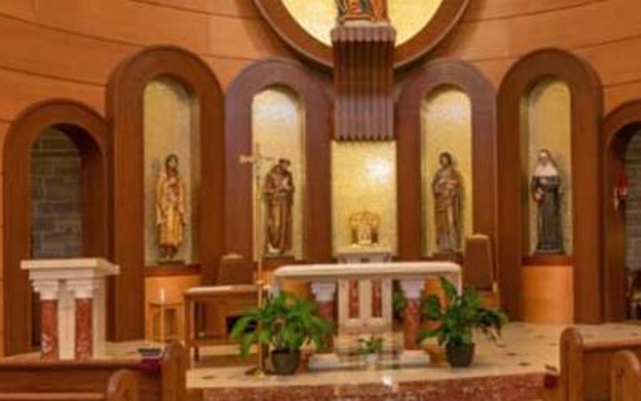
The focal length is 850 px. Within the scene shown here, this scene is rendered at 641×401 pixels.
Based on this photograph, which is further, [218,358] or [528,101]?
[528,101]

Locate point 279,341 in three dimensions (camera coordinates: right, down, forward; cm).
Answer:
(-32, 110, 674)

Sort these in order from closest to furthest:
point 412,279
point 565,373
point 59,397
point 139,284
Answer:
point 59,397 < point 565,373 < point 412,279 < point 139,284

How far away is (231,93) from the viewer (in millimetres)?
9862

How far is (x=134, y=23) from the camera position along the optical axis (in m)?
9.31

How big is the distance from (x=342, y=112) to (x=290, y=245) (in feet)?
5.58

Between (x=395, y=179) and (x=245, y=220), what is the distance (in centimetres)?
191

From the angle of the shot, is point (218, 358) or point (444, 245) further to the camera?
point (444, 245)

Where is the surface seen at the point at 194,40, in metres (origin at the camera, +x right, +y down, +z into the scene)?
(-1.44, -1.83, 9.74)

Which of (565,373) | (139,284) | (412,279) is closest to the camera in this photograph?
(565,373)

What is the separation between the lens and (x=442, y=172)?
1028cm

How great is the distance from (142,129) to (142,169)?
44 cm

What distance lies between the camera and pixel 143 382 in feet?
14.4

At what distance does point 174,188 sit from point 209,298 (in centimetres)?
210

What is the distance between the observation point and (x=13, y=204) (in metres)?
8.21

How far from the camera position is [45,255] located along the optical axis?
10.9 m

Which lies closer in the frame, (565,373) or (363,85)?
(565,373)

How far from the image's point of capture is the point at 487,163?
10.1 meters

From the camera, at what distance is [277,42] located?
10152mm

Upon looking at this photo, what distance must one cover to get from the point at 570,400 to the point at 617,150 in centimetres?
579

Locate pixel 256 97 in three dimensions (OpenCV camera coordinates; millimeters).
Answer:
(-758, -1230, 10175)

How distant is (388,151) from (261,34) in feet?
6.85

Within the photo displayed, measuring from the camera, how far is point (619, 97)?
950cm
